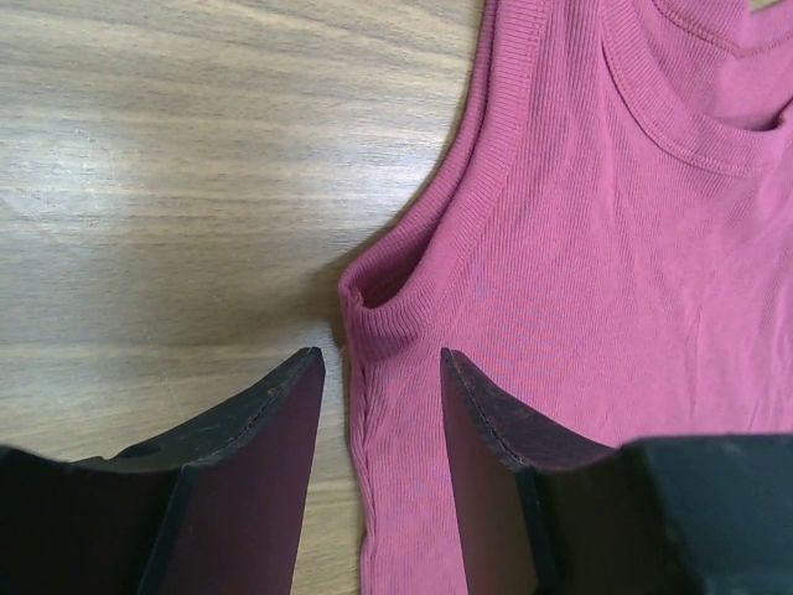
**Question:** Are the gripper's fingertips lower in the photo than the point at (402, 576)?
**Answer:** No.

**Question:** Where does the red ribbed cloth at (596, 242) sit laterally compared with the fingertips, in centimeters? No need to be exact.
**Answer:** Right by 9 centimeters.

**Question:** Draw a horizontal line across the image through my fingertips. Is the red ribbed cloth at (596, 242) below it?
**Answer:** No.

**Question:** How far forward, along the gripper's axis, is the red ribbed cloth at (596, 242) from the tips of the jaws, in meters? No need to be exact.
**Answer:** 0.07 meters.

